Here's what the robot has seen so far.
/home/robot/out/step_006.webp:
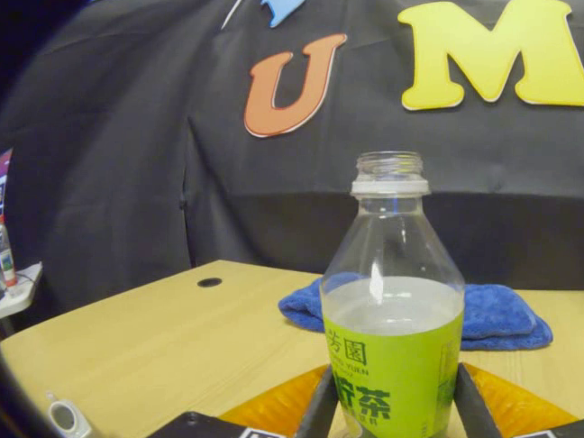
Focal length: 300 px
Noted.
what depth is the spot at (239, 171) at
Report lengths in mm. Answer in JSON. {"estimate_mm": 772}
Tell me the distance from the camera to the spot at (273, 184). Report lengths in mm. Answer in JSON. {"estimate_mm": 676}
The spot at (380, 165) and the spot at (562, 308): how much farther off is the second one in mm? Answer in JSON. {"estimate_mm": 148}
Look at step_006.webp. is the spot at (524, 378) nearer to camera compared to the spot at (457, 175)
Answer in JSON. {"estimate": true}
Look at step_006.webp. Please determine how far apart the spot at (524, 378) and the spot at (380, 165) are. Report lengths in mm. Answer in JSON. {"estimate_mm": 267}
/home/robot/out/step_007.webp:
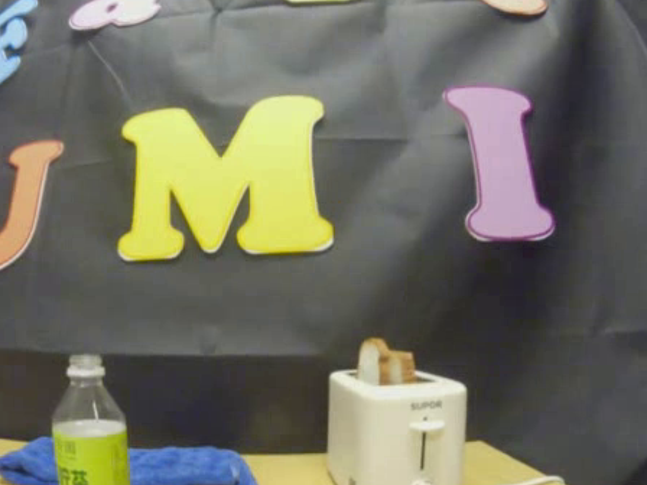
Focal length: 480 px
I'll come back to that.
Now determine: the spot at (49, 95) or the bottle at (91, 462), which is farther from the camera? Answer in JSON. {"estimate": "spot at (49, 95)"}
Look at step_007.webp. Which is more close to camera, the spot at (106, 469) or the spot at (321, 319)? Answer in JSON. {"estimate": "spot at (106, 469)"}
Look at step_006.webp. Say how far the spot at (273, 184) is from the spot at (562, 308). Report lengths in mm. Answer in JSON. {"estimate_mm": 638}
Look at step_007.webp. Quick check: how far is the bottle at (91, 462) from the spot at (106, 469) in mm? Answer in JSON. {"estimate_mm": 13}
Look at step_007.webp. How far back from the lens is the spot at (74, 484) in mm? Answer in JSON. {"estimate_mm": 264}
